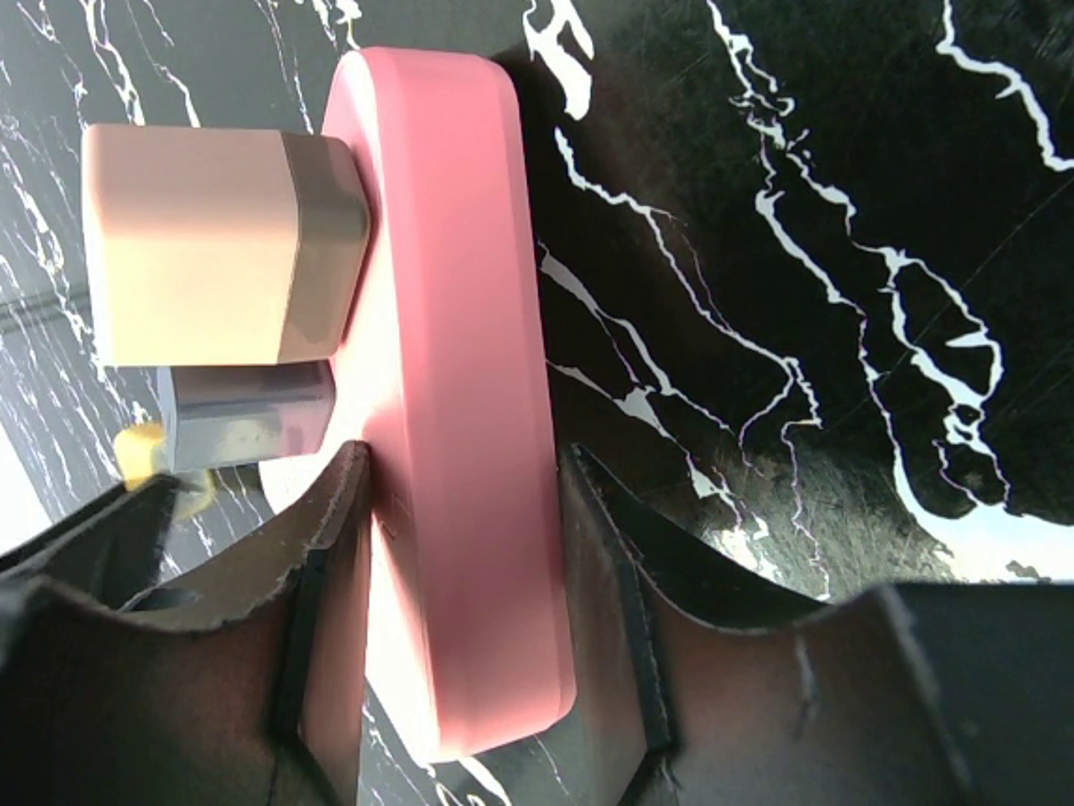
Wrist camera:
1. Does nudging the tan plug at (203, 244) on its right side, as the camera sees it, move it farther or closer, relative to the pink socket?
farther
2. Scanning the photo bottom row first and moving up, which gets encountered earlier, the pink socket or the grey plug at (250, 417)?
the grey plug
3. Put a dot at the midpoint of the grey plug at (250, 417) and the pink socket: is the pink socket to the dot's right or left?
right
